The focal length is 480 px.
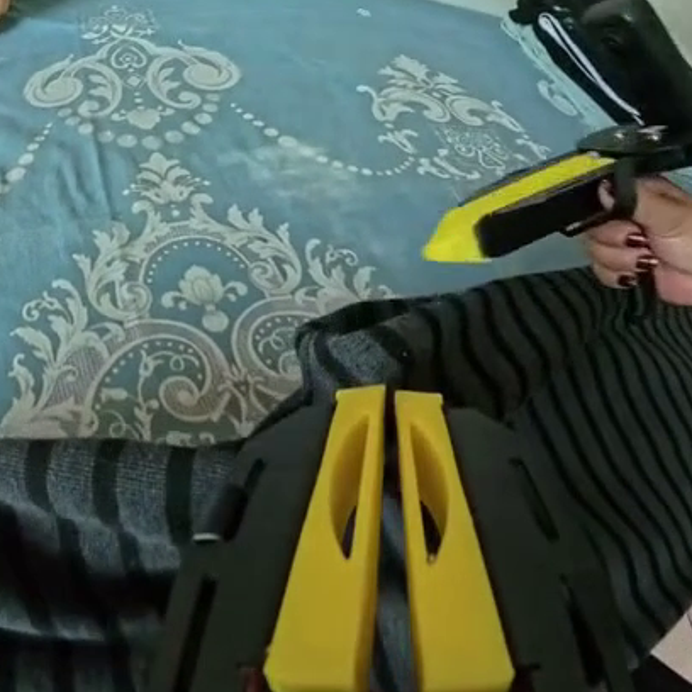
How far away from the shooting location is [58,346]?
0.313 m

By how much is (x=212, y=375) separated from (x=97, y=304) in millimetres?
108

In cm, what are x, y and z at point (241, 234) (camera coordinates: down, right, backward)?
(-9.7, -9.1, -40.7)

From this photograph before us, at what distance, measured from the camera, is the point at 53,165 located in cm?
39.6

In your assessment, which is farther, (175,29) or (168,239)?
(175,29)

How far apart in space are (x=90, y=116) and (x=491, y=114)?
539mm

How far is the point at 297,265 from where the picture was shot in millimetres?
406

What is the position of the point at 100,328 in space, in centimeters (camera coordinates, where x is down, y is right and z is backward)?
(-1.7, -18.0, -32.9)

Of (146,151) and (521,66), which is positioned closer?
(146,151)

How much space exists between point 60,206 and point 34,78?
9.45 inches

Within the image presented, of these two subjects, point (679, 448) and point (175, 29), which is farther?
point (175, 29)

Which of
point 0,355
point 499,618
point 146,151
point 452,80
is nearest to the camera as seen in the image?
point 499,618

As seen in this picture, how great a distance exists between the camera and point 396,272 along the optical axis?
0.433 m

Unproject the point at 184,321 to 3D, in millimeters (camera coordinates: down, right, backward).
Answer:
(-20, -121, -350)

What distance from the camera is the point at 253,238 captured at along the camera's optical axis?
0.408 m

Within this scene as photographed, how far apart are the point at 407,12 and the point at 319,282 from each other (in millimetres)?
695

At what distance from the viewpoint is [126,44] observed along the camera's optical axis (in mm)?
517

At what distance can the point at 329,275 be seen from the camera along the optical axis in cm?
40.8

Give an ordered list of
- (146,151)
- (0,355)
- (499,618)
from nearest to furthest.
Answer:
(499,618)
(0,355)
(146,151)

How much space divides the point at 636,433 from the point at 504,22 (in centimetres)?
96.8

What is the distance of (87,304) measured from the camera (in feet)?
1.101

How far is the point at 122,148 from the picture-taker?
427 millimetres

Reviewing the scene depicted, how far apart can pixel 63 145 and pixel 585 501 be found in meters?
0.568
